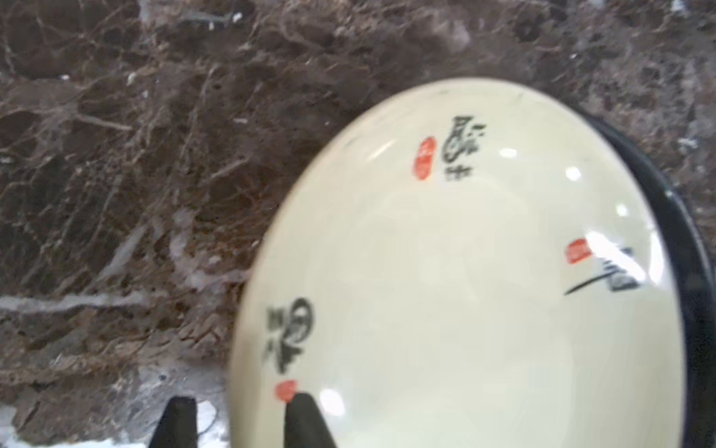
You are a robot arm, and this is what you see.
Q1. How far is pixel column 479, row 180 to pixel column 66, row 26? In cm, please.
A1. 13.2 cm

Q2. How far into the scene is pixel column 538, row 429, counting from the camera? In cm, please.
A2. 15.9 cm.

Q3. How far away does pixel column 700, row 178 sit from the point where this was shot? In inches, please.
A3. Pixel column 700, row 178 sits about 8.6 in away.

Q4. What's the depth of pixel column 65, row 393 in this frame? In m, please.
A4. Pixel column 65, row 393 sits about 0.129 m away.

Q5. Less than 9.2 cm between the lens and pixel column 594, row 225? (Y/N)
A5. N

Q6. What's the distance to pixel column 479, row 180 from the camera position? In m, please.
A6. It's 0.142 m away.

